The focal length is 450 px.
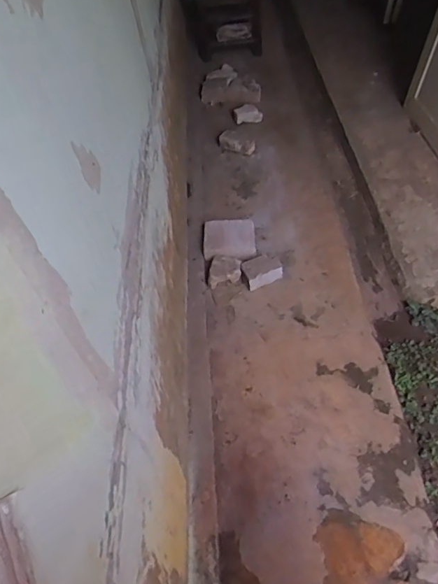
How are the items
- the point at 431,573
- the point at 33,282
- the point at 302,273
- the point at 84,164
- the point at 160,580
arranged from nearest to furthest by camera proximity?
the point at 33,282 → the point at 84,164 → the point at 160,580 → the point at 431,573 → the point at 302,273

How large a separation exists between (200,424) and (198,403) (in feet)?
0.260

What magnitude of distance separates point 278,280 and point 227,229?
33.5 centimetres

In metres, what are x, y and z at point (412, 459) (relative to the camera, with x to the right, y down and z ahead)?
(0.616, 0.534, 1.420)

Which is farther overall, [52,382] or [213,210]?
[213,210]

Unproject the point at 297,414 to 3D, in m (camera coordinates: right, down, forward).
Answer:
(0.269, 0.422, 1.546)

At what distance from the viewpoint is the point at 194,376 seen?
1656 millimetres

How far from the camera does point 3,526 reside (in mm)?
394

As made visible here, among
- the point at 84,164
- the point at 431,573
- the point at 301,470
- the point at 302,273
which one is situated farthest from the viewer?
the point at 302,273

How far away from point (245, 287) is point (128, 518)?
4.051 feet

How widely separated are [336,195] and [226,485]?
1.510 metres

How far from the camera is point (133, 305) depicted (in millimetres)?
947

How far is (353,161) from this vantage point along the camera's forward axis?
7.953 ft

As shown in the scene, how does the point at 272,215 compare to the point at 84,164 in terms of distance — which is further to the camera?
the point at 272,215

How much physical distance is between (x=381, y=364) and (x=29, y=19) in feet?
4.865

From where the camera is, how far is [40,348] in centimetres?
52.8

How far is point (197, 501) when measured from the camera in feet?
4.568

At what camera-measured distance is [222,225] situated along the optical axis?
6.709ft

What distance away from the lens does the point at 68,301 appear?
612 millimetres

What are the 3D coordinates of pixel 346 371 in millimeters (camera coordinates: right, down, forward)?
(465, 291, 1636)

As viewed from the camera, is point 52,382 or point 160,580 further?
point 160,580

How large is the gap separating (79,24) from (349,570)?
4.747 ft

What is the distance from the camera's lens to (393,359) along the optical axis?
1.669 m
